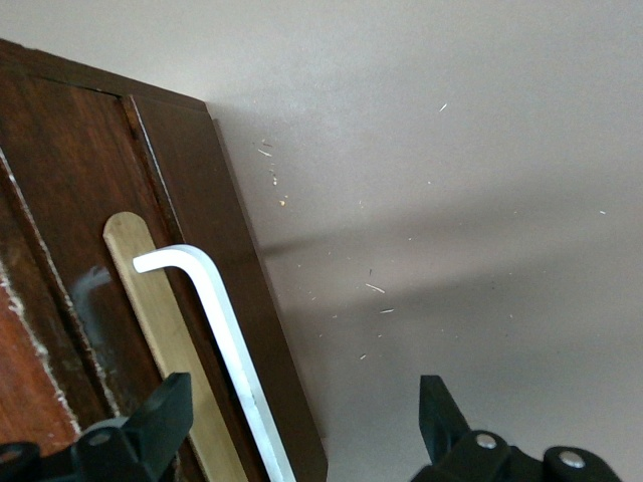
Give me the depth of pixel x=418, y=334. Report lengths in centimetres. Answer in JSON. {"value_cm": 33.1}
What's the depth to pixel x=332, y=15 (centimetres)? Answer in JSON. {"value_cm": 28.3}
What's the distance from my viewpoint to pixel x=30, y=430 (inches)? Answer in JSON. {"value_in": 5.3}
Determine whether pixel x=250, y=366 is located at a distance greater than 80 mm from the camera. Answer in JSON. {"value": true}
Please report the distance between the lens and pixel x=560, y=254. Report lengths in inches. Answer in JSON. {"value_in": 11.9}
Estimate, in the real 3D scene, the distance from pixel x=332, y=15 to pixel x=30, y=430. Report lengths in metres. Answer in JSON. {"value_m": 0.296}
